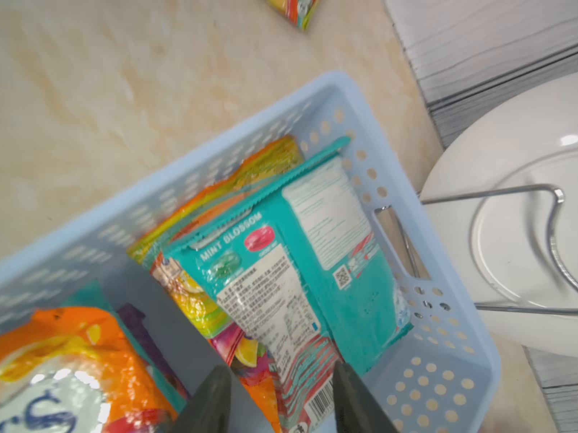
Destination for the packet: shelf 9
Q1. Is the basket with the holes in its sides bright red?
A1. No, the basket is light blue.

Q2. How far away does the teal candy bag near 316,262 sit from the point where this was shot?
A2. About 15.3 centimetres.

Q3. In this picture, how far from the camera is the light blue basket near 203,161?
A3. About 10.7 centimetres.

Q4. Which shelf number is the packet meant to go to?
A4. The packet is meant to go to shelf 9.

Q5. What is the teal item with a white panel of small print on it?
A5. It is a packet labelled Mint Blossom.

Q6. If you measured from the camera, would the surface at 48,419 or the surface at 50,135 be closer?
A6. The surface at 48,419.

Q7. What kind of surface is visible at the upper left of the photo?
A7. A beige, marble-patterned surface

